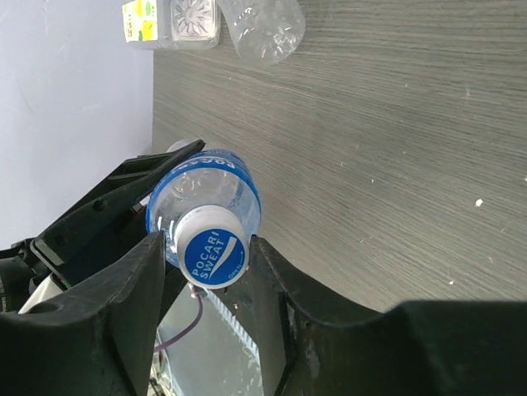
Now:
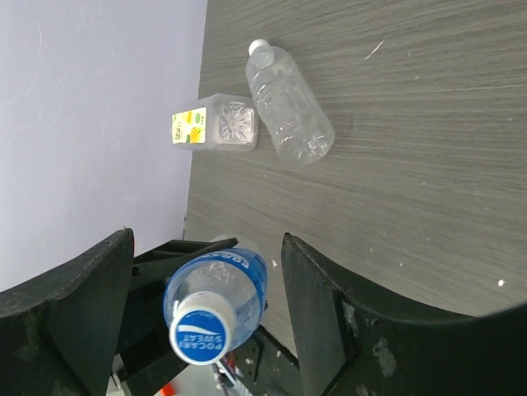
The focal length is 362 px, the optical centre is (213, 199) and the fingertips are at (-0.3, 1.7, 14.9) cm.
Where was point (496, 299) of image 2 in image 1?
[471, 220]
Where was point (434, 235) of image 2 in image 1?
[412, 147]
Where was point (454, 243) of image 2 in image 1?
[432, 157]
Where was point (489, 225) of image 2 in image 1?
[476, 136]
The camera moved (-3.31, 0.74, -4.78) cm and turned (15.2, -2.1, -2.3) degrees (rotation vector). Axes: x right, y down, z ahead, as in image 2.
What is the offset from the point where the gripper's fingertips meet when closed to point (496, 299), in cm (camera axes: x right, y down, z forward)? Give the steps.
Same point in image 1: (471, 220)
Lens distortion: small
Without the rotation = (471, 220) rotated by (-15.2, 2.1, 2.3) degrees = (504, 334)
Disparity in y = 334 - 299 = 35 px
Pixels from centre = 334 - 199 = 135 px
Depth = (focal length × move down - pixels from centre × move ahead) / disparity = (362 × 0.74 - 135 × (-4.78)) / 35 = (267.88 - (-645.3)) / 35 = 913.18 / 35 = 26.1 cm
Right of the camera ≈ 20.8 cm
Down from the camera ≈ 7.3 cm
From the fingertips = (right, down, depth) - fingertips = (20.8, 7.3, 26.1) - (-0.3, 1.7, 14.9) = (21.1, 5.6, 11.2) cm
Between the fingers? no
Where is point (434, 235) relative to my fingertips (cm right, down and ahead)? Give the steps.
Same point in image 1: (412, 147)
Lens distortion: small
Without the rotation = (412, 147) rotated by (-15.2, 2.1, 2.3) degrees = (430, 252)
Disparity in y = 252 - 235 = 17 px
Pixels from centre = 252 - 199 = 53 px
Depth = (focal length × move down - pixels from centre × move ahead) / disparity = (362 × 0.74 - 53 × (-4.78)) / 17 = (267.88 - (-253.34)) / 17 = 521.22 / 17 = 30.7 cm
Right of the camera ≈ 19.1 cm
Down from the camera ≈ 3.0 cm
From the fingertips = (right, down, depth) - fingertips = (19.1, 3.0, 30.7) - (-0.3, 1.7, 14.9) = (19.4, 1.3, 15.8) cm
Between the fingers? no
